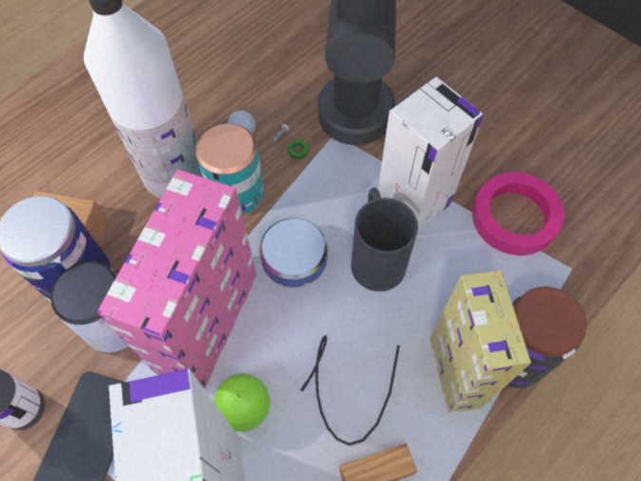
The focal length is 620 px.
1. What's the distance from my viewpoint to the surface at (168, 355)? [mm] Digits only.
593
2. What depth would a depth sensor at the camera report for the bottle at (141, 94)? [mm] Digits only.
647
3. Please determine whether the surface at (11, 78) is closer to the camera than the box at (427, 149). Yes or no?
no
